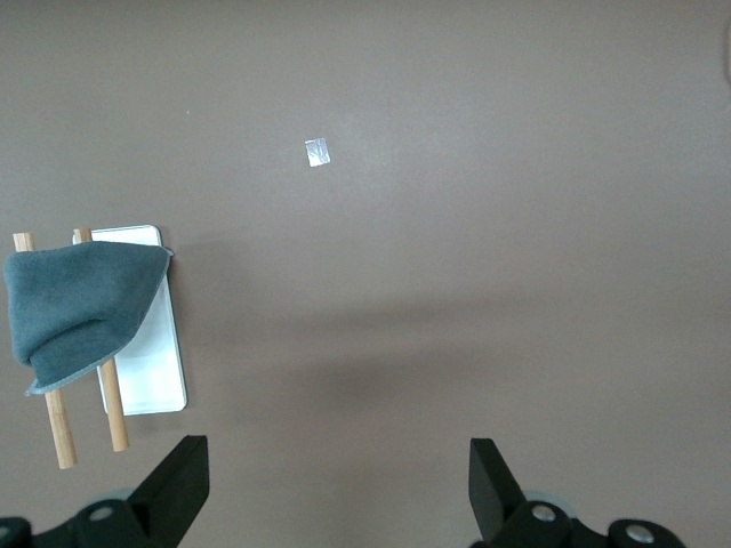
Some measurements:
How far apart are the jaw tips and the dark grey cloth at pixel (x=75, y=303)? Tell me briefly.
0.381 m from the fingertips.
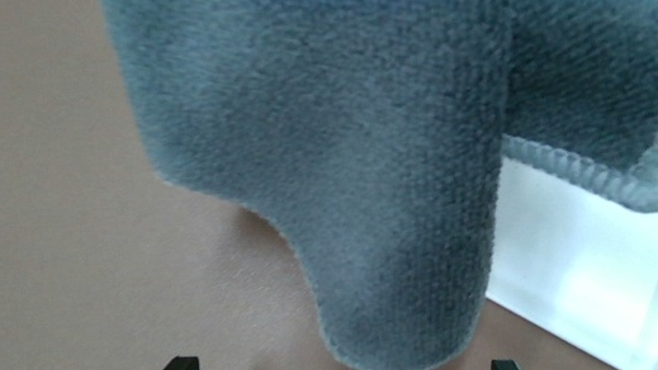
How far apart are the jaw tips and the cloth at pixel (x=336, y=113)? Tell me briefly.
0.098 m from the fingertips.
